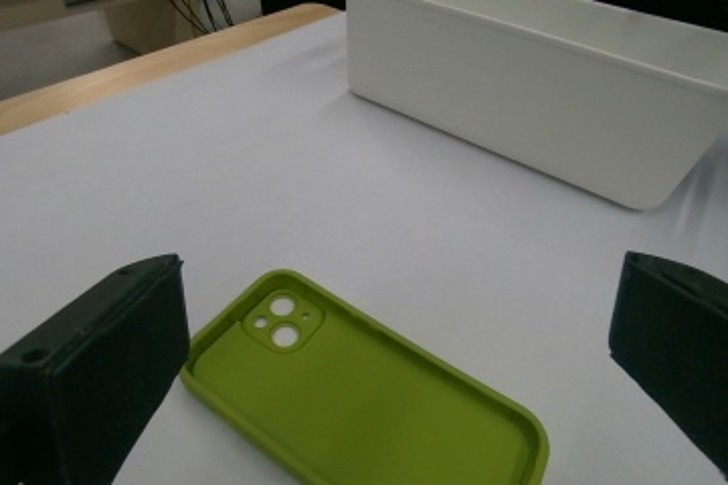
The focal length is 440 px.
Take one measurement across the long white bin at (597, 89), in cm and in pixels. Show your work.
Real size: about 25.4 cm
Edge pixels: (349, 42), (719, 130)
Size in pixels = sqrt((719 - 349)^2 + (130 - 42)^2) = 380 px
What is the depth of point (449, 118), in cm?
33.7
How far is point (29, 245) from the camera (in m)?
0.246
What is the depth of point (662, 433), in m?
0.193
